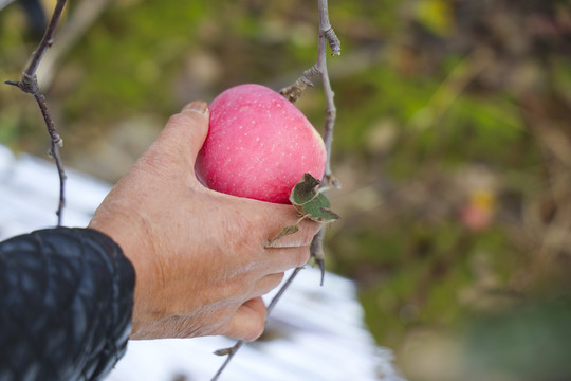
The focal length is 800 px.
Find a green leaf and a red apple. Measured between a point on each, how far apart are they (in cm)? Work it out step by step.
Green leaf: at (312, 201), depth ~ 46.1 cm
Red apple: at (258, 145), depth ~ 50.3 cm
Offset in the image plane ~ 4.7 cm
Depth offset = 50.3 - 46.1 = 4.2 cm
Straight-line distance = sqrt(offset in the image plane**2 + depth offset**2) = sqrt(4.7**2 + 4.2**2) = 6.3 cm
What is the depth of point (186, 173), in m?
0.461
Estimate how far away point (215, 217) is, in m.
0.447
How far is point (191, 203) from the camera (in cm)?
44.6
